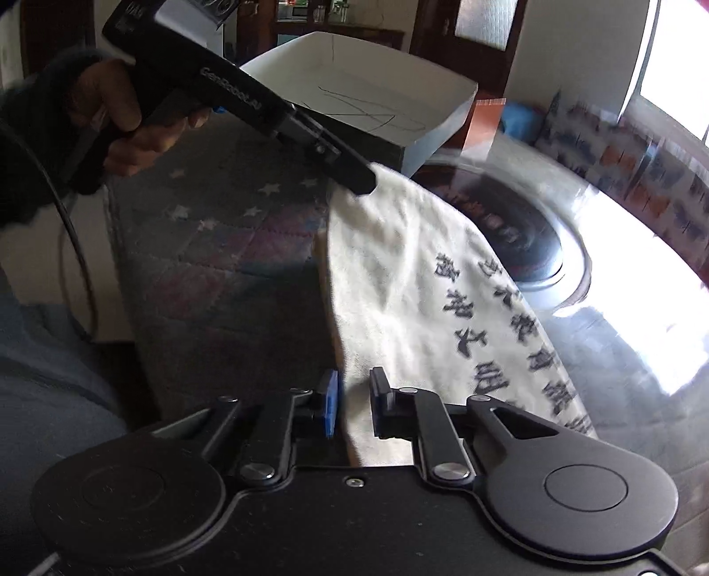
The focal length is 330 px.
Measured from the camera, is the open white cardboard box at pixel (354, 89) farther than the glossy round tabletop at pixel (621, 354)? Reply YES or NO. YES
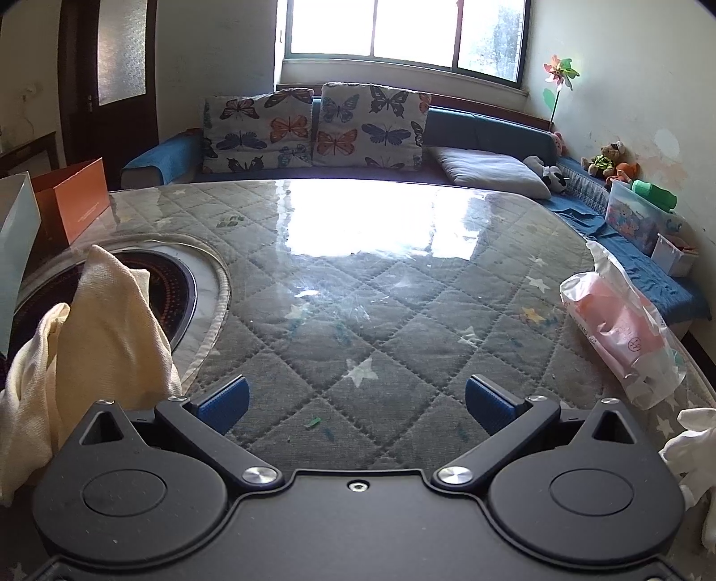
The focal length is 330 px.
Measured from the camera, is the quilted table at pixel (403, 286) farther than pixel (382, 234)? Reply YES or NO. NO
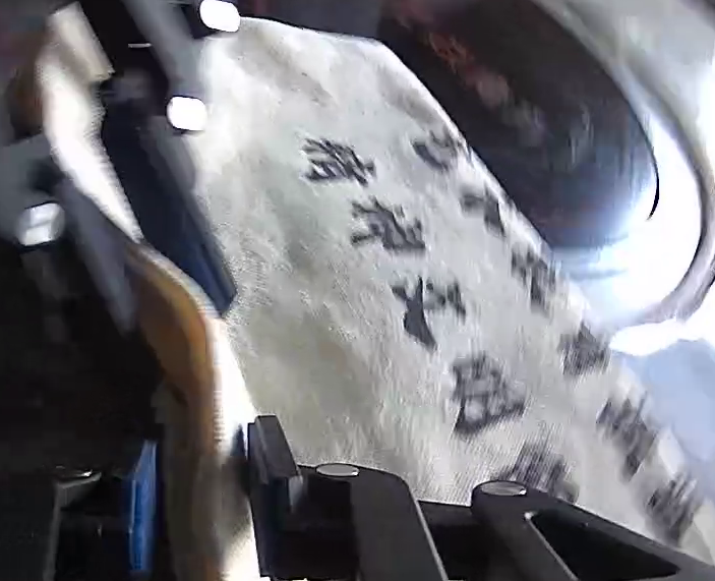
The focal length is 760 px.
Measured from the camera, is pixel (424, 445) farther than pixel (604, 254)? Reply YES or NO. NO
